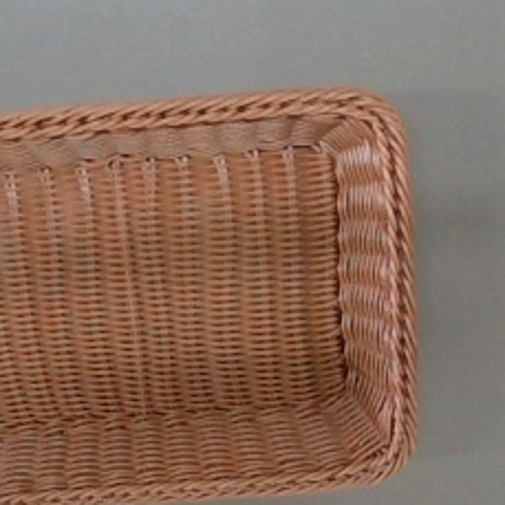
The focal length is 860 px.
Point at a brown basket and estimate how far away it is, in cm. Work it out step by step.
Position in the image: (131, 303)
Edge pixels: (98, 107), (127, 501)
Size in the image = sqrt((127 - 98)**2 + (501 - 107)**2) = 395 px
Real size ~ 23.7 cm
Distance = focal length * real size / size in the image = 860 * 23.7 / 395 = 51.6 cm
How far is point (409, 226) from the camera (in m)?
0.48
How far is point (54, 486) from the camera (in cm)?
53.3
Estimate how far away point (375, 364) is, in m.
0.53
